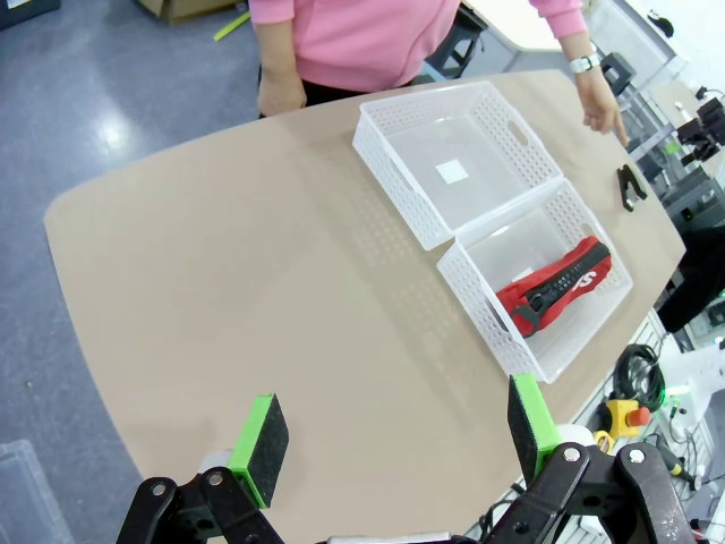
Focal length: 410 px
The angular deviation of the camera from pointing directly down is 30 deg.
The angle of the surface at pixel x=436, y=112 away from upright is 11 deg.
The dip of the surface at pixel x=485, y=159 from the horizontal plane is 0 deg.
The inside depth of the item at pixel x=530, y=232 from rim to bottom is 72 millimetres.
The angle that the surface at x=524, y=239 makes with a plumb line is 89 deg.
